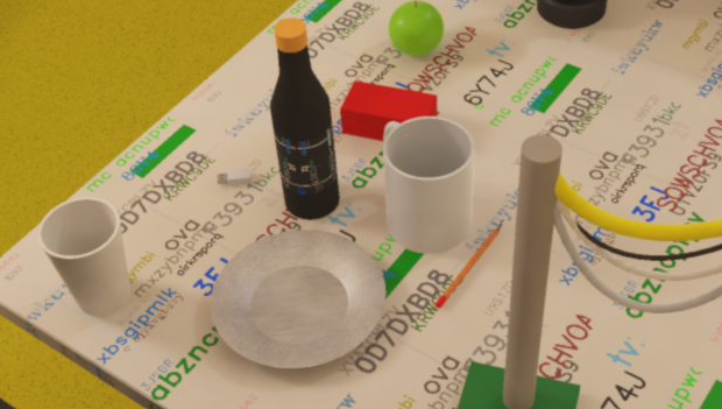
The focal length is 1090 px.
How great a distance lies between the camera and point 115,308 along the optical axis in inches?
42.69

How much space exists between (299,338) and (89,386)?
1.211 meters

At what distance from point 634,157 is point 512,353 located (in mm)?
377

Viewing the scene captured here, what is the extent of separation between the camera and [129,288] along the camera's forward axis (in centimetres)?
109.9

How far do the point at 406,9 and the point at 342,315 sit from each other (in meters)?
0.418

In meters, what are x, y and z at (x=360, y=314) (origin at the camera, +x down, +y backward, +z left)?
(0.106, -1.057, 0.001)

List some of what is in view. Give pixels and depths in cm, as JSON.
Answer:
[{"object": "pencil", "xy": [467, 268], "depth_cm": 109.4}, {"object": "mug", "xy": [433, 201], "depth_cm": 106.2}, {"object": "plate", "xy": [297, 298], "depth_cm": 108.3}, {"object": "bottle", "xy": [303, 128], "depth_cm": 106.5}]

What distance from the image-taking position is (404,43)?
130.2cm

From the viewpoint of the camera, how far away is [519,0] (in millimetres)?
1399

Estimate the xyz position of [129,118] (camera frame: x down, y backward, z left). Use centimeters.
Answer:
(-21.2, -267.6, 56.8)

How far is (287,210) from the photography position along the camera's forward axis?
1172 millimetres

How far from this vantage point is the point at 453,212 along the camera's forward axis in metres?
1.083

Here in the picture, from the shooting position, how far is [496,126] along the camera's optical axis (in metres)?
1.243

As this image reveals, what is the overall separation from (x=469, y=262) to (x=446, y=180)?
0.102 metres

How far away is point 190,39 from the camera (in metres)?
2.877
